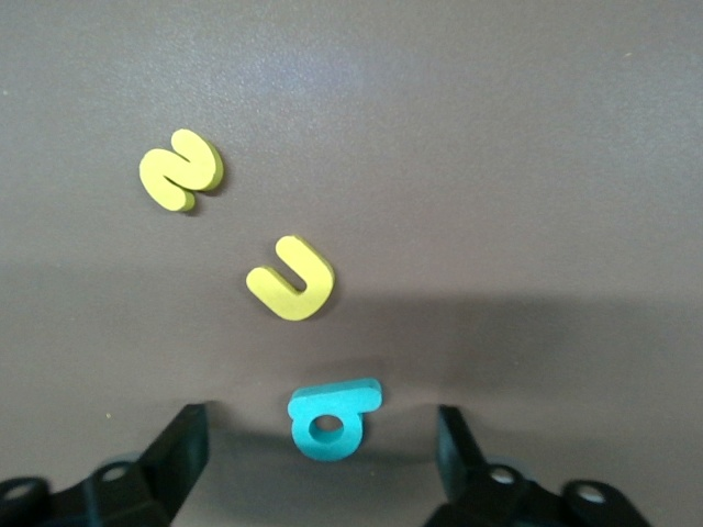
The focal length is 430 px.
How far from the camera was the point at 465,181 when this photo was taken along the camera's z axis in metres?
0.14

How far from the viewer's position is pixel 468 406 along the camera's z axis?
14.8 cm

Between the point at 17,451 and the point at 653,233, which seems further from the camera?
the point at 17,451

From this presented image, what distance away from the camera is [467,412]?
14.9 centimetres

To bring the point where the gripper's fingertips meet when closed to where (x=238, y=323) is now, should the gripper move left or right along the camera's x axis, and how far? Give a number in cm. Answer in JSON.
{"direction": "left", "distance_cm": 2.9}

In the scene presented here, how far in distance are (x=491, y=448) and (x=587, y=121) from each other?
0.12m

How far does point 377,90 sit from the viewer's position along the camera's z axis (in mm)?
136

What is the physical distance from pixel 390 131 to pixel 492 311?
0.07 m

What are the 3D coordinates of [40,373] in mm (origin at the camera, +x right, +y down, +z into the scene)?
(-115, 40, 154)

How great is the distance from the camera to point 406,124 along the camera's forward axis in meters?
0.14

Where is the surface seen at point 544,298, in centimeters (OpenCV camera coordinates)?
(6.4, 1.1, 14.2)

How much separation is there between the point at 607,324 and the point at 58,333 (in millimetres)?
192

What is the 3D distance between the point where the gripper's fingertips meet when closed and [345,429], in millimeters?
22

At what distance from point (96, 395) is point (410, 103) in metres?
0.15

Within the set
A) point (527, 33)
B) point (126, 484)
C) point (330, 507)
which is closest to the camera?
point (126, 484)

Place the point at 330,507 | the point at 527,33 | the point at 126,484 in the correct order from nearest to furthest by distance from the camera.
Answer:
the point at 126,484 < the point at 527,33 < the point at 330,507

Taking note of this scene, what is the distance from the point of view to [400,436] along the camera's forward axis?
0.495 feet

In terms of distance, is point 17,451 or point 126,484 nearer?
point 126,484

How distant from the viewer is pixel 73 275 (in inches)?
5.85

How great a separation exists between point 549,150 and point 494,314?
56 millimetres

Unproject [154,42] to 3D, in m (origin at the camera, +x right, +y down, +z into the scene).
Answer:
(-0.065, -0.073, 0.138)

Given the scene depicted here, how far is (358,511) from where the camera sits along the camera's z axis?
15.5 cm

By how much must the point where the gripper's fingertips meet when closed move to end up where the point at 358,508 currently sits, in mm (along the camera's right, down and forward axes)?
(12, 30, -9)

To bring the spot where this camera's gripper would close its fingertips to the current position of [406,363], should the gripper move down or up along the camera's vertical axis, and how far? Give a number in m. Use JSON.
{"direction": "up", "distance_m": 0.026}

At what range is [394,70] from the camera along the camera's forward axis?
13.5 centimetres
